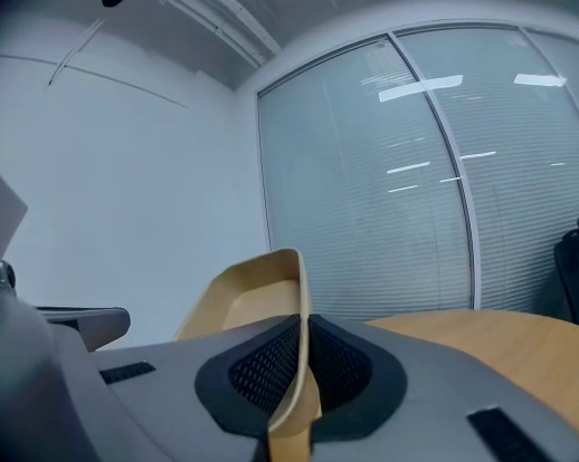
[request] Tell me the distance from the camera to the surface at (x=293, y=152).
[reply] Around 35.9 in.
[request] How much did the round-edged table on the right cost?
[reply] The photo doesn't show what the table cost, so I can't tell.
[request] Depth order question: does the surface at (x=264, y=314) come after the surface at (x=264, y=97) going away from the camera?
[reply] No
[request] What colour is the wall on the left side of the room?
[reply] White
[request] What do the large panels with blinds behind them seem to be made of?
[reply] Glass
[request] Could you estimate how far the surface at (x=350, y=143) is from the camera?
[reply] Its depth is about 29.1 in.
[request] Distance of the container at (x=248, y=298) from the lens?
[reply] 6.9 in or so.
